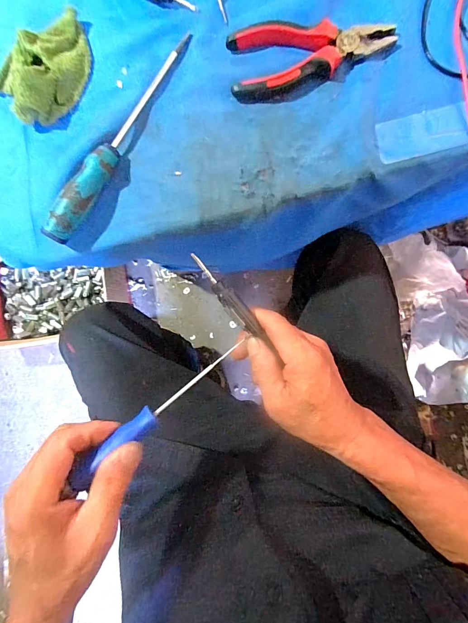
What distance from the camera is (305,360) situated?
0.893ft

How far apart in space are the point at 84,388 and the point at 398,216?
0.546 m

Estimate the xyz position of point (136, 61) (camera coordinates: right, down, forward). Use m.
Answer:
(-0.101, -0.260, 0.343)

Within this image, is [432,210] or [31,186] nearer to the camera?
[31,186]

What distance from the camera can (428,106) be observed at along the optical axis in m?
0.322

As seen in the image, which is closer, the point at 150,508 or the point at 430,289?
the point at 150,508

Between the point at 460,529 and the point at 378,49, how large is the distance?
43.1cm

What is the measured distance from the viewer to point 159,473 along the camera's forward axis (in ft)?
1.361

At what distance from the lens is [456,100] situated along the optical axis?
0.320m

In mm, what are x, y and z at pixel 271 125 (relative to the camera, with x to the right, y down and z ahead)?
(37, -186, 331)

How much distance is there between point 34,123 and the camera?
1.119ft

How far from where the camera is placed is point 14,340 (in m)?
0.943

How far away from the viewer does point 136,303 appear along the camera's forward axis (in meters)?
0.983

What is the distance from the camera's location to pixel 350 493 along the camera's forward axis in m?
0.314

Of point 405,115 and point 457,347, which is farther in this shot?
point 457,347

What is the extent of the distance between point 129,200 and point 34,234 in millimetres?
105

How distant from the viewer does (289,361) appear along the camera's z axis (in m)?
0.280

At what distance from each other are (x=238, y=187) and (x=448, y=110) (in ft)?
0.708

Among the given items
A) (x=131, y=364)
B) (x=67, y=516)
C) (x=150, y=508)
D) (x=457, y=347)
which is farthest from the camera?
(x=457, y=347)

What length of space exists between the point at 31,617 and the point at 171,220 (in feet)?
1.051

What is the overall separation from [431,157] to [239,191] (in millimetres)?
190

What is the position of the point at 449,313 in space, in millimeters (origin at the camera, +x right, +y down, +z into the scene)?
(547, 4, 842)

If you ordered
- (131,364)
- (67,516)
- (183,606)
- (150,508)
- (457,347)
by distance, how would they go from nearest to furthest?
(67,516) → (183,606) → (150,508) → (131,364) → (457,347)
